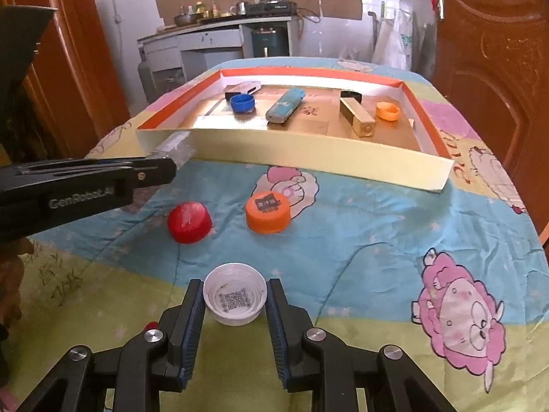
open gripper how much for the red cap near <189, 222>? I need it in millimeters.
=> 29 mm
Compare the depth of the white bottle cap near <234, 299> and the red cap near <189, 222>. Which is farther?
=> the red cap
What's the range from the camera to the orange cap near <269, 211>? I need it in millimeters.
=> 160 mm
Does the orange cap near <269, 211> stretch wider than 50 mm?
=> no
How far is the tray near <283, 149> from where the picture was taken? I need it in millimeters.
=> 198 mm
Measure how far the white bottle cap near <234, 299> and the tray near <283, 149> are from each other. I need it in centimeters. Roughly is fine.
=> 13 cm
